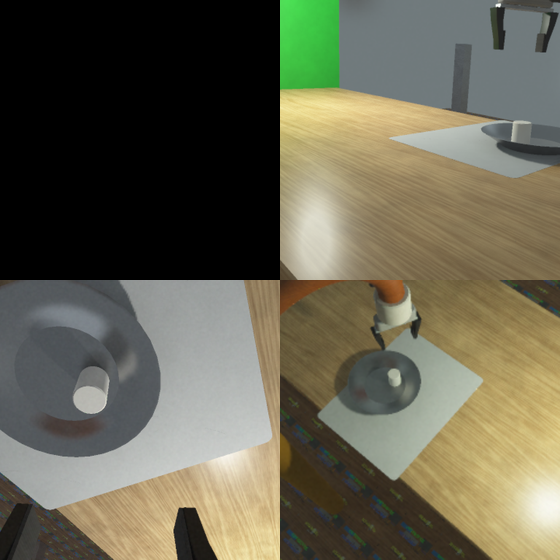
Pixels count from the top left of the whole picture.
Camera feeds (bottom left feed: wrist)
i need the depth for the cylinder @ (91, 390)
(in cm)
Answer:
Close to 20.8 centimeters.
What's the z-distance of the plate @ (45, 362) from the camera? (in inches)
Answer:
Around 9.1 inches.
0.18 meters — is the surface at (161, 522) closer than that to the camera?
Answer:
no
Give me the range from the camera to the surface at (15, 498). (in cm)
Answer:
Looks like 179.5 centimeters.
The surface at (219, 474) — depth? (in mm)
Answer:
353 millimeters or so.
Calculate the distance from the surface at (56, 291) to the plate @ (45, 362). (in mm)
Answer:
The distance is about 72 millimeters.
